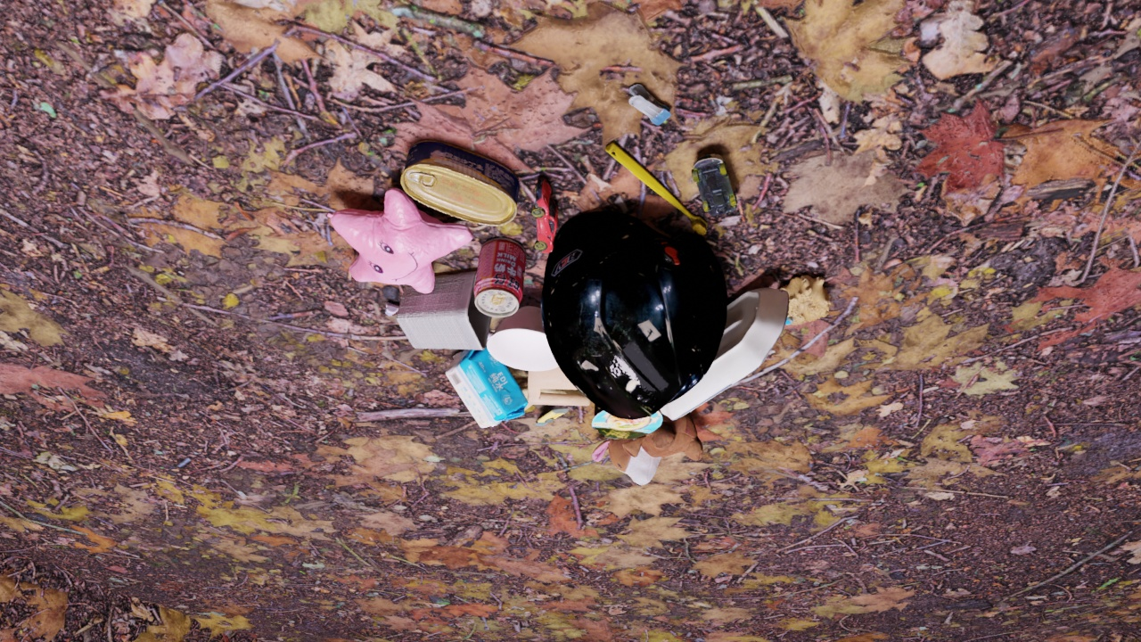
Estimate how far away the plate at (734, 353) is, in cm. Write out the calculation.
Edge pixels: (763, 287), (678, 418)
Physical span ≈ 22.6 cm
Span in the image = √((763 - 678)² + (418 - 287)²) = 156 px
Focal length ≈ 820 px
Distance from the camera = focal length × physical span / span in the image = 820 × 22.6 / 156 = 118.8 cm
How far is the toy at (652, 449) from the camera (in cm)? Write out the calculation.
Edge pixels: (592, 459), (696, 429)
Physical span ≈ 19.2 cm
Span in the image = √((696 - 592)² + (459 - 429)²) = 108 px
Distance from the camera = focal length × physical span / span in the image = 820 × 19.2 / 108 = 145.8 cm
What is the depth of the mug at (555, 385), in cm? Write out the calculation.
Edge pixels: (527, 402), (591, 402)
Physical span ≈ 10.1 cm
Span in the image = 591 - 527 = 64 px
Distance from the camera = focal length × physical span / span in the image = 820 × 10.1 / 64 = 129.4 cm
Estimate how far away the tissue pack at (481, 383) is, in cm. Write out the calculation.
Edge pixels: (465, 351), (509, 420)
Physical span ≈ 13.1 cm
Span in the image = √((509 - 465)² + (420 - 351)²) = 82 px
Distance from the camera = focal length × physical span / span in the image = 820 × 13.1 / 82 = 131.0 cm
